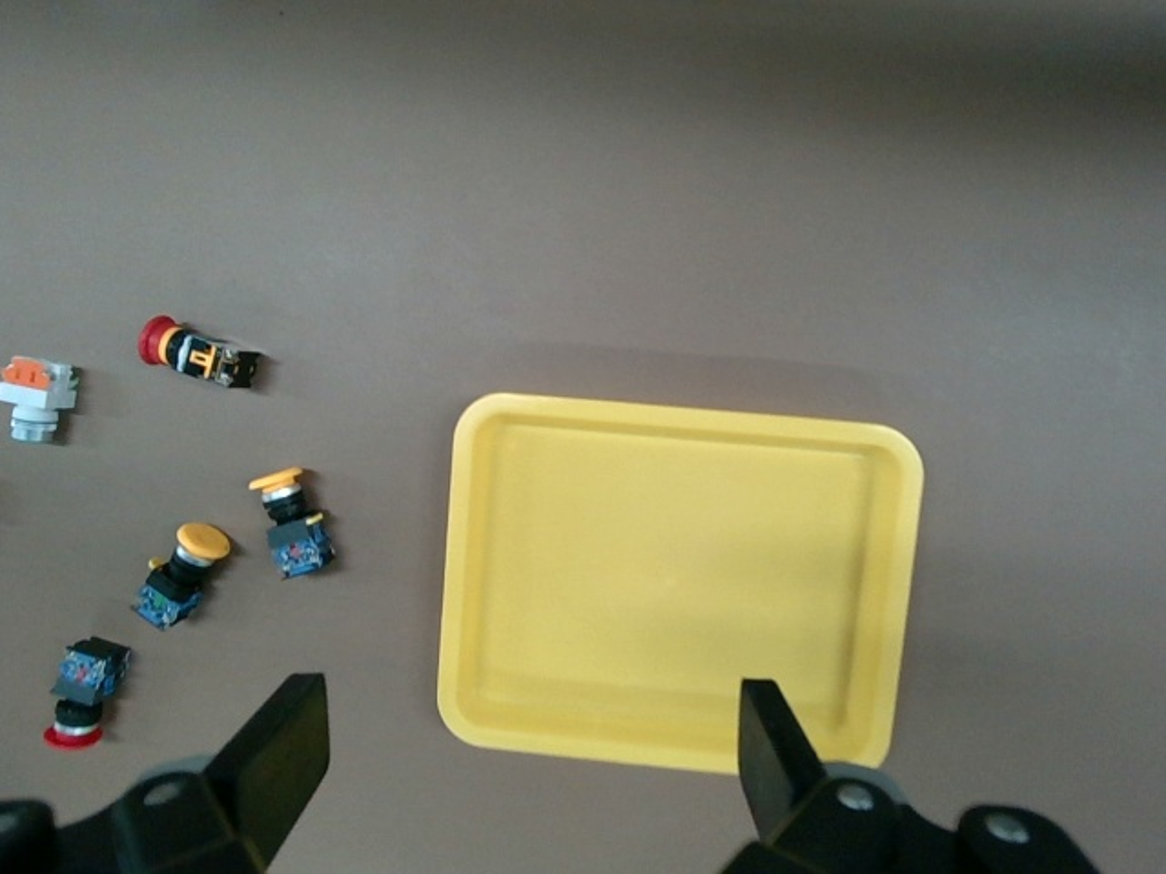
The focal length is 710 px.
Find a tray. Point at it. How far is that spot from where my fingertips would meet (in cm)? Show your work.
Where the fingertips would meet: at (541, 696), depth ≈ 16.4 cm
Tray: at (678, 576), depth ≈ 53.3 cm
Ahead = object depth - fingertip depth = 53.3 - 16.4 = 36.9 cm
Right of the fingertips ≈ 8.0 cm
Down from the fingertips ≈ 4.3 cm
Total distance = sqrt(ahead^2 + right^2 + down^2) = sqrt(36.9^2 + 8.0^2 + 4.3^2) = 38.0 cm
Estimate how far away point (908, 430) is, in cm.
51.4
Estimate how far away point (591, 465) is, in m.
0.529
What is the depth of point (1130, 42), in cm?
48.6
